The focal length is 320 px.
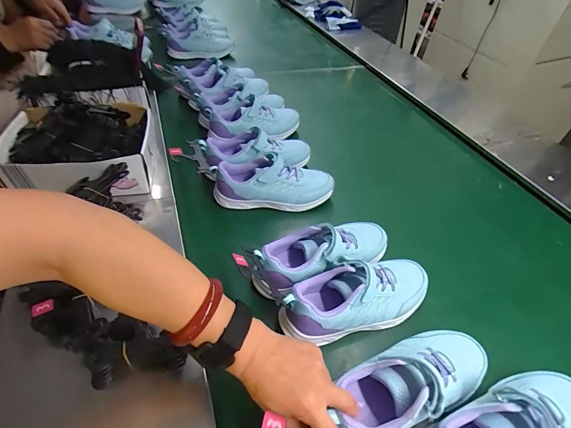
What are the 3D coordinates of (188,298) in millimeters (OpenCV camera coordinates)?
(-87, 76, 283)

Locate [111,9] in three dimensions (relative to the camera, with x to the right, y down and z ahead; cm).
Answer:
(-77.3, -90.7, 139.9)

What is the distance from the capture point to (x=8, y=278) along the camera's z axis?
0.763ft

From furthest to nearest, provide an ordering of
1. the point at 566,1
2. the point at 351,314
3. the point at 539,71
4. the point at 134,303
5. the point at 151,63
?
the point at 539,71 > the point at 566,1 > the point at 151,63 > the point at 351,314 > the point at 134,303

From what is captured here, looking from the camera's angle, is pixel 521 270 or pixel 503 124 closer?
pixel 521 270

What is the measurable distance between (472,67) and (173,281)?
2061 millimetres

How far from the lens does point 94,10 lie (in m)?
1.371

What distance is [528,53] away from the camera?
151.2 cm

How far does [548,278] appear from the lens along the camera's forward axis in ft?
1.918

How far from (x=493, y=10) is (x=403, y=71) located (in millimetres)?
485

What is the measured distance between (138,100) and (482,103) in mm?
1675

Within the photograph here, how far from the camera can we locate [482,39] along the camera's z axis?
1.684 meters

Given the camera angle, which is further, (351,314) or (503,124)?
(503,124)

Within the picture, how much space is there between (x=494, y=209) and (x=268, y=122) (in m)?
0.555

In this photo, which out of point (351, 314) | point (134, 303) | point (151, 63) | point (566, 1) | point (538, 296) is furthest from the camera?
point (566, 1)

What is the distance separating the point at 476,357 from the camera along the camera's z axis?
40.6 centimetres

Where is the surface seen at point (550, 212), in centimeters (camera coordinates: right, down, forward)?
(57.5, -0.3, 68.5)

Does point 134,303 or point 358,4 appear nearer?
point 134,303

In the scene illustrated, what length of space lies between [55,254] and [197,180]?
1.279 ft

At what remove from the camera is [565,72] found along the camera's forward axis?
1642 mm

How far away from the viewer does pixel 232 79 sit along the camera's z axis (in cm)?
89.0

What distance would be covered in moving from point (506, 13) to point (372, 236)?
173.3cm

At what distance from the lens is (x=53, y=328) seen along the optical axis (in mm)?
395
